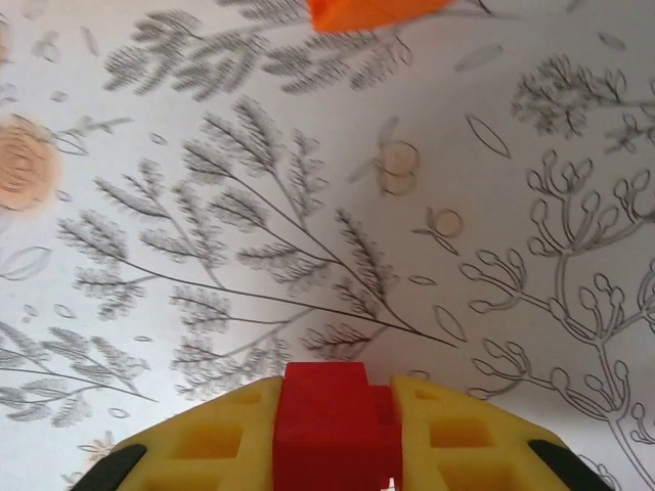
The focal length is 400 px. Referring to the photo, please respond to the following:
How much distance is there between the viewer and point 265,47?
105mm

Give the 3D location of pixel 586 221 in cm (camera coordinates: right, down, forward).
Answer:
(6.0, -0.6, 9.3)

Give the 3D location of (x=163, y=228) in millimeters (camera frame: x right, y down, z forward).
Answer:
(-49, -5, 117)

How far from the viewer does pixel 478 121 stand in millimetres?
96

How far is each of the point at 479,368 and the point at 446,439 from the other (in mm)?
36

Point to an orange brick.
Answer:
(374, 10)

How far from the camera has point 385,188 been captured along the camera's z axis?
0.336 feet

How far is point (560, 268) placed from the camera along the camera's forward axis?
0.096m

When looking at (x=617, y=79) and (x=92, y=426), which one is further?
(x=92, y=426)

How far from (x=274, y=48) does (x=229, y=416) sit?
0.089 metres

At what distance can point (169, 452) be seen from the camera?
0.061 meters

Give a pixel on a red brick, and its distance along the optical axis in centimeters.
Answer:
(328, 419), 7.3 centimeters

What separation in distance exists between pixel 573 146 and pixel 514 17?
0.109 ft

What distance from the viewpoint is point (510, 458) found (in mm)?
58

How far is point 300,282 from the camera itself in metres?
0.110

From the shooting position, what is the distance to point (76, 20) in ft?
0.381

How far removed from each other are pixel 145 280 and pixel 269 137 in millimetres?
57

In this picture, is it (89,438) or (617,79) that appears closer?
(617,79)

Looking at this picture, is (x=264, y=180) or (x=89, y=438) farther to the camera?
(x=89, y=438)
